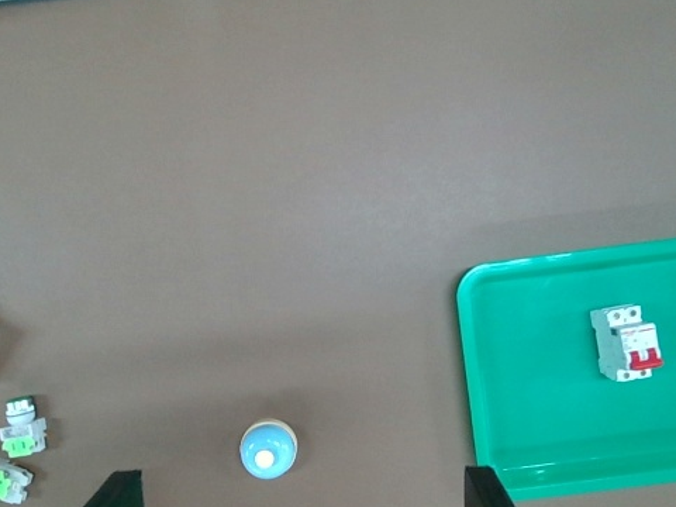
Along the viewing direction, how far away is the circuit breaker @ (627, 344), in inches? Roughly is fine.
22 in
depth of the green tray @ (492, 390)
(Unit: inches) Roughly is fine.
24 in
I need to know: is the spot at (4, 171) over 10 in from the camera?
yes
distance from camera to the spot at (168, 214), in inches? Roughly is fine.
25 in
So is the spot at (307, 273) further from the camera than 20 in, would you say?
yes
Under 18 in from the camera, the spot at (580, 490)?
no
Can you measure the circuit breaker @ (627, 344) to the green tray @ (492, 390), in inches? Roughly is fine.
6 in
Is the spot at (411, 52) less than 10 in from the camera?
no
